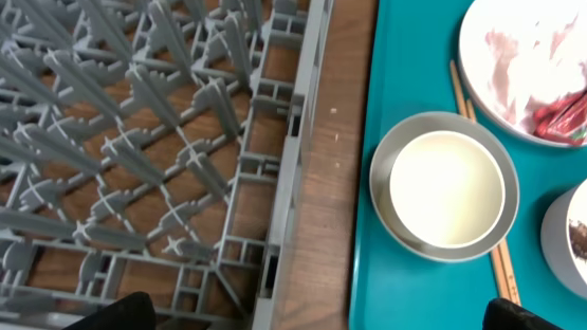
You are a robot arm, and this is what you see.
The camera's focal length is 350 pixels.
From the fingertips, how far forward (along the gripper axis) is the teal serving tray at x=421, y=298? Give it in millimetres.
Around 151 millimetres
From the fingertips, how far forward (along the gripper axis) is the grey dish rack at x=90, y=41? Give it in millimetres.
Around 256 millimetres
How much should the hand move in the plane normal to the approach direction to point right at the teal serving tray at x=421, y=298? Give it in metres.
Right 0.086 metres / down 0.140 metres
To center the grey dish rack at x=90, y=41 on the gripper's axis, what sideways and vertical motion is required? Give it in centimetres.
Left 20.3 centimetres / up 5.8 centimetres
